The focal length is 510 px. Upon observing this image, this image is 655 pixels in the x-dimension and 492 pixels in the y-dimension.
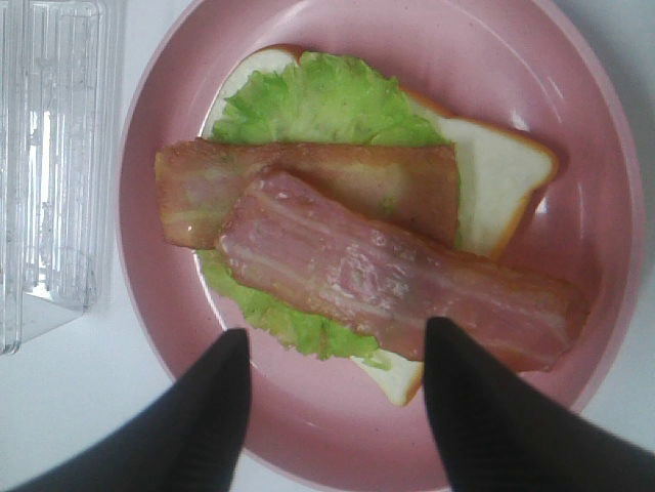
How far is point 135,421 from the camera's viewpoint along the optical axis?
0.080 metres

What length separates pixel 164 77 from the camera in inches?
8.73

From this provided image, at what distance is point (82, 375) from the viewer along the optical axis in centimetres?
30.2

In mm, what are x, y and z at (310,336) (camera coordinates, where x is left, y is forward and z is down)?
(7, 203, 43)

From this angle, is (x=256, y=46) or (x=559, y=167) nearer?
(x=559, y=167)

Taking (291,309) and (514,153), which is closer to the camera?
(514,153)

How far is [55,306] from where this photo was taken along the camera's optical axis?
0.301 meters

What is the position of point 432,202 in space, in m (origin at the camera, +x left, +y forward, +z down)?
(-0.035, 0.170, -0.008)

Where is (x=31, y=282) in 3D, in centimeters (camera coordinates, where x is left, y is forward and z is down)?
(17.7, 30.9, 3.3)

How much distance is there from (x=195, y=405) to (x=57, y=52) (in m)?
0.262

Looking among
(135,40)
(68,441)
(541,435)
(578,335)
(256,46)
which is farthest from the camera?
(68,441)

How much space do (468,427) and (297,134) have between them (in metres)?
0.131

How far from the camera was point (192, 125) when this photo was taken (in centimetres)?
23.5

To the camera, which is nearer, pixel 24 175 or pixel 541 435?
pixel 541 435

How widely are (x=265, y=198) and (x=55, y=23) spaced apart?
0.178m

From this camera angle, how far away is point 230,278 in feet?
0.700

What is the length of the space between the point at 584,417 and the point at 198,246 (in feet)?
0.536

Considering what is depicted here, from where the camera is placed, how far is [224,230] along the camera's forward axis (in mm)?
200

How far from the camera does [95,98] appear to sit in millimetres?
272

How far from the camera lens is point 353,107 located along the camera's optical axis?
0.605 feet

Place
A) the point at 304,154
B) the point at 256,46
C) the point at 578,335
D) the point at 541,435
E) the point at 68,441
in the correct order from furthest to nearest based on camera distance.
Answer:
the point at 68,441
the point at 256,46
the point at 304,154
the point at 578,335
the point at 541,435

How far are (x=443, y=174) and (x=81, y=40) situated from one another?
0.214 m

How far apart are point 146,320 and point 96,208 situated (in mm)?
85
